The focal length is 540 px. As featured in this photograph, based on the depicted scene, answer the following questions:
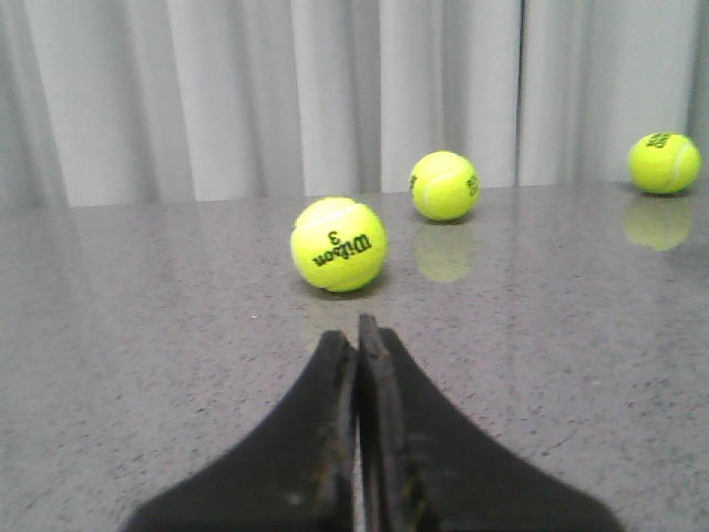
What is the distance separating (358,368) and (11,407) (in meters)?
0.27

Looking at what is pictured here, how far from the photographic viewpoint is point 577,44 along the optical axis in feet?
2.05

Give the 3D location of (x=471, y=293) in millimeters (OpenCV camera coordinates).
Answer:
(83, 37, 391)

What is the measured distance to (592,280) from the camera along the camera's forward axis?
0.40 m

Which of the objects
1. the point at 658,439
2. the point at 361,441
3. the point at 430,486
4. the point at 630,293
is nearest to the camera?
the point at 430,486

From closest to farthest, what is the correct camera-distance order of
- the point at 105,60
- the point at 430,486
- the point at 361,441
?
the point at 430,486 → the point at 361,441 → the point at 105,60

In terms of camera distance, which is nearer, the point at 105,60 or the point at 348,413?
the point at 348,413

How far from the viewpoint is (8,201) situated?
0.69 m

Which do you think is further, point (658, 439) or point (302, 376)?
point (658, 439)

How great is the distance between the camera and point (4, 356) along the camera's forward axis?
1.156 ft

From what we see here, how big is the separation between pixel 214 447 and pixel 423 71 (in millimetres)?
496

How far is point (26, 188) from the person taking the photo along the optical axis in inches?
27.51

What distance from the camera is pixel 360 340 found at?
0.12 m

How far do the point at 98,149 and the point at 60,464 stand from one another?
0.50 m

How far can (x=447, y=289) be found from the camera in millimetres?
400

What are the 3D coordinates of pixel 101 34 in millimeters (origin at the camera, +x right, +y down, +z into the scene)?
(-291, -237, 628)

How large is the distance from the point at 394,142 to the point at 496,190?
13.8cm

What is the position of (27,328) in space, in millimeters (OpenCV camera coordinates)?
(-233, 62, 390)

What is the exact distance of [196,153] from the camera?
26.15 inches

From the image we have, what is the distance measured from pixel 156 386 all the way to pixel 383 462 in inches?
10.02

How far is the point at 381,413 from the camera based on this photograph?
89mm

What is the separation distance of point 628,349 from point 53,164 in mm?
673

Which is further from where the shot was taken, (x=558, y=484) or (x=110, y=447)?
(x=110, y=447)
